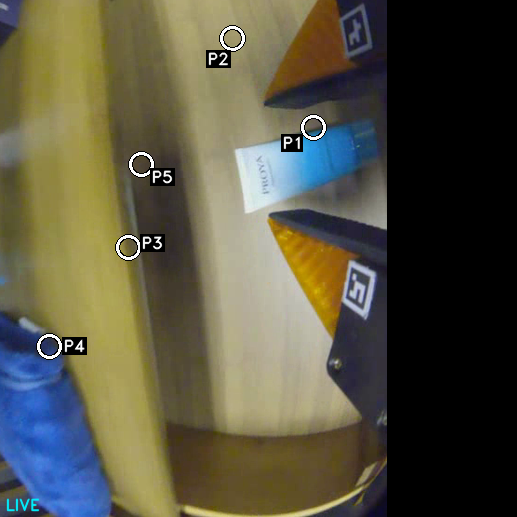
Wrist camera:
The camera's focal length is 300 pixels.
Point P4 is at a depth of 17 cm.
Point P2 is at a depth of 19 cm.
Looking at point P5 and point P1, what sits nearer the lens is point P1.
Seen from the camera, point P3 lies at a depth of 14 cm.
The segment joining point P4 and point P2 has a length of 27 cm.
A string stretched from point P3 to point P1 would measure 16 cm.
